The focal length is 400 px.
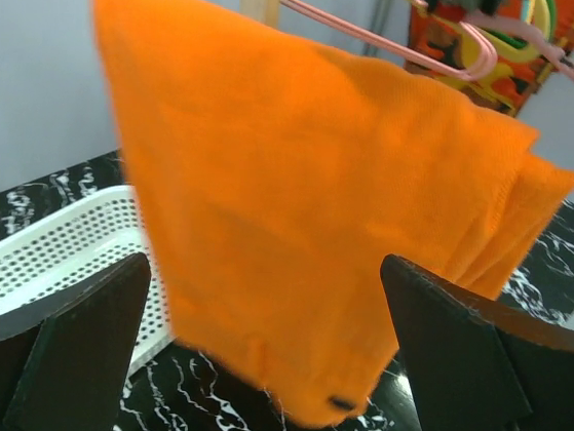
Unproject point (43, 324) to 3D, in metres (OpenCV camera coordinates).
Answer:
(-0.050, 0.022, 0.079)

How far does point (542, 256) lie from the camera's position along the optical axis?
2.219 ft

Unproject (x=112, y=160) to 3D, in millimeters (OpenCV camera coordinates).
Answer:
(-321, -101, 723)

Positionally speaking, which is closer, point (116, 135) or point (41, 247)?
point (41, 247)

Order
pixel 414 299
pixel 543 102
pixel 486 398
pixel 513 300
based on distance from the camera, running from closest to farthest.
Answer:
pixel 486 398, pixel 414 299, pixel 513 300, pixel 543 102

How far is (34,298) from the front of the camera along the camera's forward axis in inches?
20.76

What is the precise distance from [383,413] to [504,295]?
27.8cm

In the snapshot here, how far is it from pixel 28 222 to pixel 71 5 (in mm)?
331

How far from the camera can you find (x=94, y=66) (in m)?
0.61

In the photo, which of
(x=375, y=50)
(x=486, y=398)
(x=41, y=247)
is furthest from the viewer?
(x=375, y=50)

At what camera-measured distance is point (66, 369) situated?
0.278ft

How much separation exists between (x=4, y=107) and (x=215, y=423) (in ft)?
1.74

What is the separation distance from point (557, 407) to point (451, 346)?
3.4 cm

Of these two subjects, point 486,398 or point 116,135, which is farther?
point 116,135

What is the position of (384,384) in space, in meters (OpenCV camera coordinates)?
(0.124, 0.215, 0.512)

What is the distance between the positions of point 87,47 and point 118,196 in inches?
9.16

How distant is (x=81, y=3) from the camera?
1.779 ft

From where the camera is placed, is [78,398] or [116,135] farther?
[116,135]

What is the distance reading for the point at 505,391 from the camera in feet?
0.25

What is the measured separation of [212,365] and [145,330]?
0.10m

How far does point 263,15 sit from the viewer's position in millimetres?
357

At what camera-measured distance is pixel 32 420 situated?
73 millimetres

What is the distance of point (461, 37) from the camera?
65.9 centimetres
